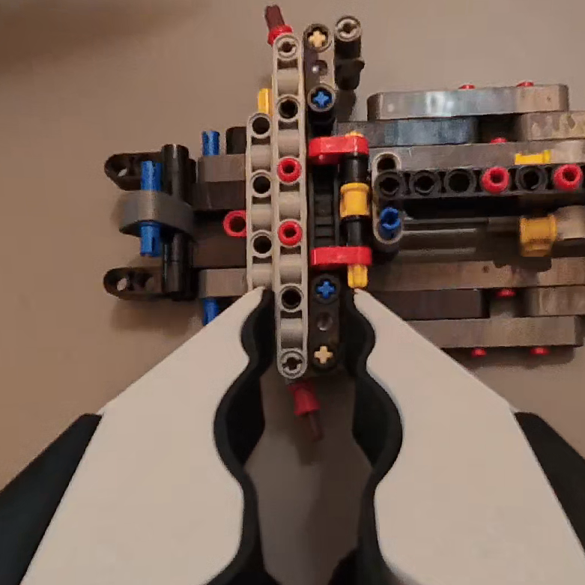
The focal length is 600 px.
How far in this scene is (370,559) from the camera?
0.229ft

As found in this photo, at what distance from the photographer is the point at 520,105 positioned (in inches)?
6.64

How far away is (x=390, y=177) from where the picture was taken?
14.4cm

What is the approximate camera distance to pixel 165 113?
7.58 inches

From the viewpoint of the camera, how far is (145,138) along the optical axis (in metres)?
0.191

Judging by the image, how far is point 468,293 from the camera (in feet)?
0.526

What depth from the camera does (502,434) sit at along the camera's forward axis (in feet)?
0.288

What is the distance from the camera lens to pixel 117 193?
0.615 ft

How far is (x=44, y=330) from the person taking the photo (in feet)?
0.586
